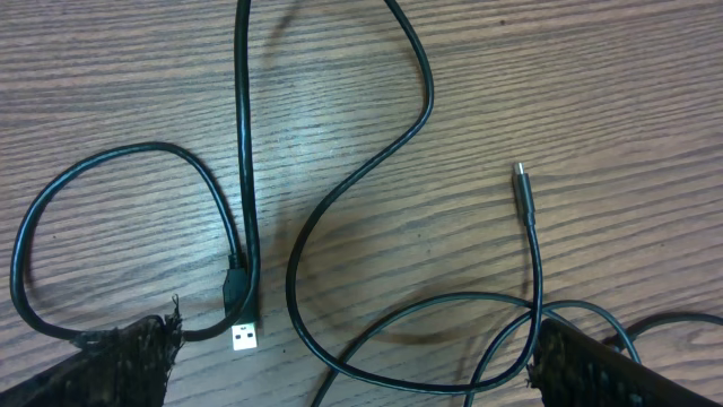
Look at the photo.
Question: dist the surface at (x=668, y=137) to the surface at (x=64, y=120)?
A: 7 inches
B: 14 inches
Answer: B: 14 inches

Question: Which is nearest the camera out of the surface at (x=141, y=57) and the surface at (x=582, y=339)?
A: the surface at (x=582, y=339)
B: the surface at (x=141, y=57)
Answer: A: the surface at (x=582, y=339)

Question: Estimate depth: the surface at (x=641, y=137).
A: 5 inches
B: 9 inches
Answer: B: 9 inches

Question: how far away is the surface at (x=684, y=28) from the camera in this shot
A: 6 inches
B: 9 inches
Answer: B: 9 inches

